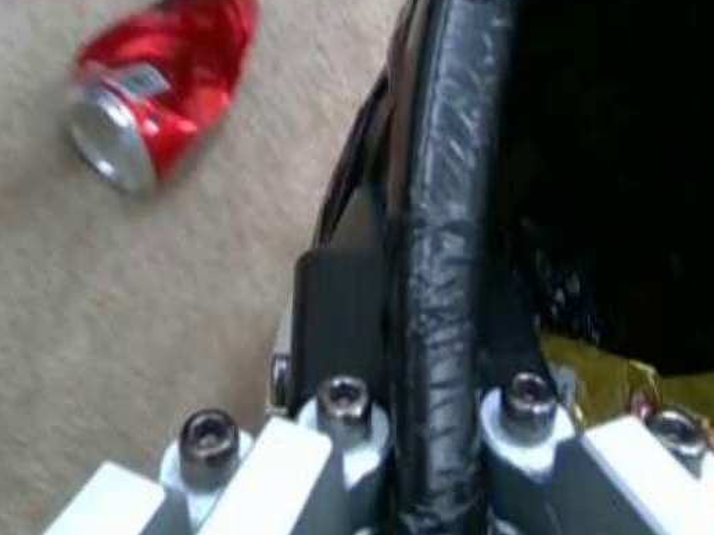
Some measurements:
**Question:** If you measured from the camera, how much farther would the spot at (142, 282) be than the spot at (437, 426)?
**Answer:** 252mm

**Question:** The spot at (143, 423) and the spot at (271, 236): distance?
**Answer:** 115mm

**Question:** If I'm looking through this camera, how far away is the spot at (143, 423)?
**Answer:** 315mm

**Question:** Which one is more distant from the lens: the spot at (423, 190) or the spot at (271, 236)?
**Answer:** the spot at (271, 236)

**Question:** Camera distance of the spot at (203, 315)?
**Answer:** 351mm

